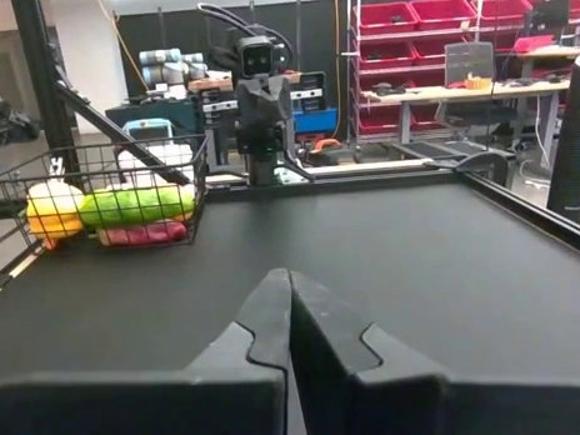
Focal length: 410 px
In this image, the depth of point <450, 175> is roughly 788 mm.
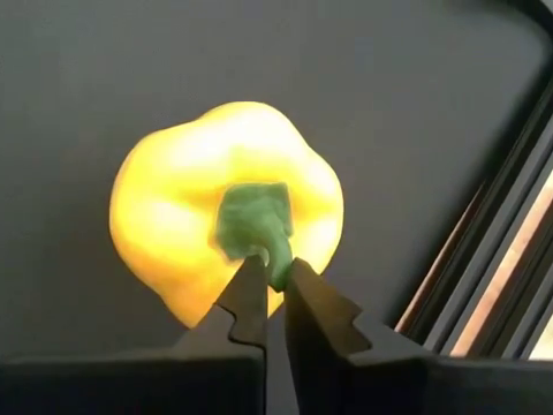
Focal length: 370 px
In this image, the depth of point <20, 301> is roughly 157 mm.
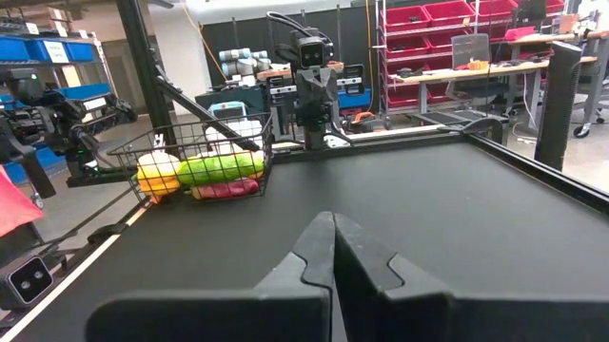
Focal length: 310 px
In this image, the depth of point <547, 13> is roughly 3281 mm.
